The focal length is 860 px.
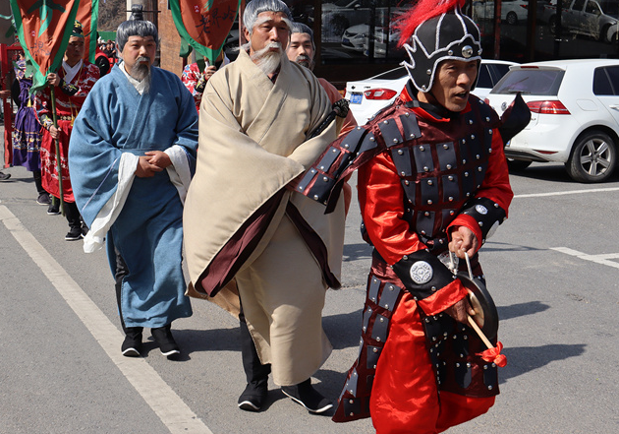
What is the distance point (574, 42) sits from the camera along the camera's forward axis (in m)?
21.6

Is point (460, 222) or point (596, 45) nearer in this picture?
point (460, 222)

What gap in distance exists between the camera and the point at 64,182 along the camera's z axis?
8420mm

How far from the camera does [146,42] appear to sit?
512cm

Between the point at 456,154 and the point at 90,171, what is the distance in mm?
2634

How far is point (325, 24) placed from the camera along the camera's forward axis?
66.7ft

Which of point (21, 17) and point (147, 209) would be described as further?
point (21, 17)

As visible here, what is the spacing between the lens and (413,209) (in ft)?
10.4

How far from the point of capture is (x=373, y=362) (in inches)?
128

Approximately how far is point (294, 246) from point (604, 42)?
1999cm

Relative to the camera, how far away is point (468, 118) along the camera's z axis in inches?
126

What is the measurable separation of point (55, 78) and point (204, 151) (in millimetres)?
4495

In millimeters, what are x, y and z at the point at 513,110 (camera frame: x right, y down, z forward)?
(793, -413, 3348)

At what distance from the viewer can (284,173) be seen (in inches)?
157

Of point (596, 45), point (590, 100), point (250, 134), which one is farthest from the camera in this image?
point (596, 45)

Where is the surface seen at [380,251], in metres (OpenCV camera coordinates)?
(0.26, 0.13, 3.19)

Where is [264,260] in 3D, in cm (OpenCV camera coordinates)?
(-22, 21, 418)

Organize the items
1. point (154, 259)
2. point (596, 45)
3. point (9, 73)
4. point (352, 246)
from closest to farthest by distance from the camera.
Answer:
1. point (154, 259)
2. point (352, 246)
3. point (9, 73)
4. point (596, 45)

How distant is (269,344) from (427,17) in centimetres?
196

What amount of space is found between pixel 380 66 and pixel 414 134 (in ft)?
58.6

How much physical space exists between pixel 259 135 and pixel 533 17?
1855 centimetres

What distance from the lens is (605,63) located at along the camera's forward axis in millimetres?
11734

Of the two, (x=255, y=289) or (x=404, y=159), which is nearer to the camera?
(x=404, y=159)
